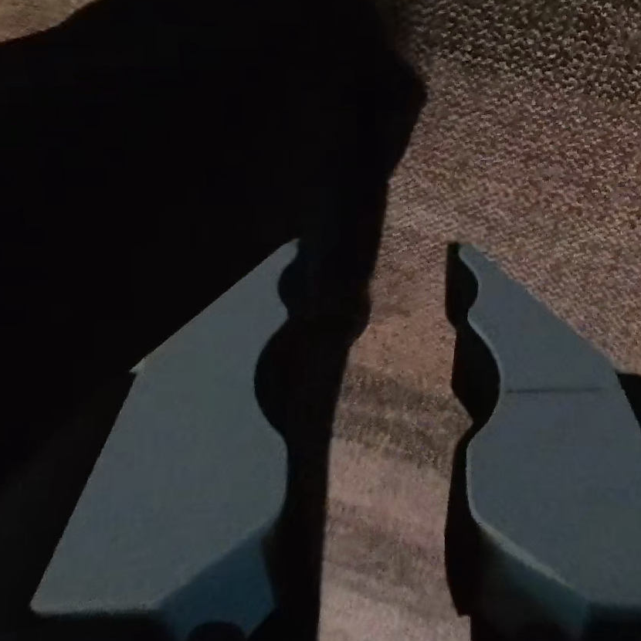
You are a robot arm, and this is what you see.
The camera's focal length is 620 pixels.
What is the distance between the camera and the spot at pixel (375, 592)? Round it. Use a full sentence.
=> The camera's distance to the spot at pixel (375, 592) comes out to 98 centimetres.
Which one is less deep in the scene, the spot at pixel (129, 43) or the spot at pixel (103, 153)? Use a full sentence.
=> In the comparison between the spot at pixel (129, 43) and the spot at pixel (103, 153), the closer to the camera is the spot at pixel (103, 153).
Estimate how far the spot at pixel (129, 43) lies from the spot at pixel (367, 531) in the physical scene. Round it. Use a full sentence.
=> The actual distance between the spot at pixel (367, 531) and the spot at pixel (129, 43) is close to 75 centimetres.
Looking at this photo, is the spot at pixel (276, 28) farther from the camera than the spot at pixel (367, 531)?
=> No.
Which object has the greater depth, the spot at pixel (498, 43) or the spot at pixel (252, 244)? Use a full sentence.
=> Given the spot at pixel (498, 43) and the spot at pixel (252, 244), the farther one from the lens is the spot at pixel (498, 43).
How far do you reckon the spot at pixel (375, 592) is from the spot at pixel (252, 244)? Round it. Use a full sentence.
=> The vector from the spot at pixel (375, 592) to the spot at pixel (252, 244) has a length of 82 centimetres.
